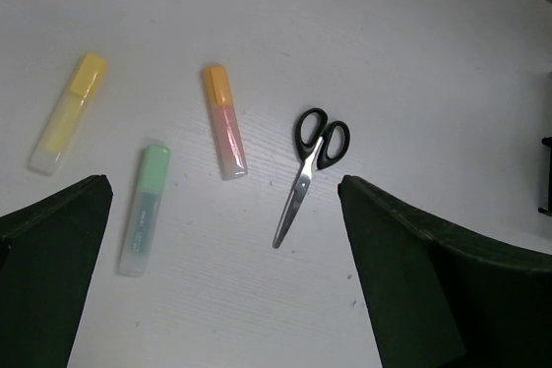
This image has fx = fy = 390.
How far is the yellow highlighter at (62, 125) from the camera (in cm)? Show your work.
Real size ≈ 11.9 cm
Edges: (39, 171), (98, 55)
Size in pixels = √((98 - 39)² + (171 - 55)²) = 130 px
Distance = focal length × real size / size in pixels = 390 × 11.9 / 130 = 35.7 cm
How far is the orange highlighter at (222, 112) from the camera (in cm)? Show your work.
Real size ≈ 11.7 cm
Edges: (213, 64), (236, 177)
Size in pixels = √((236 - 213)² + (177 - 64)²) = 115 px
Distance = focal length × real size / size in pixels = 390 × 11.7 / 115 = 39.7 cm
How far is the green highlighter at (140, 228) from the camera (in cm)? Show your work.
Real size ≈ 12.0 cm
Edges: (130, 276), (159, 144)
Size in pixels = √((159 - 130)² + (276 - 144)²) = 135 px
Distance = focal length × real size / size in pixels = 390 × 12.0 / 135 = 34.7 cm
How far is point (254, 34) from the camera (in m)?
0.428
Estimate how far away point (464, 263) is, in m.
0.069
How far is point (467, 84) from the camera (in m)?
0.513
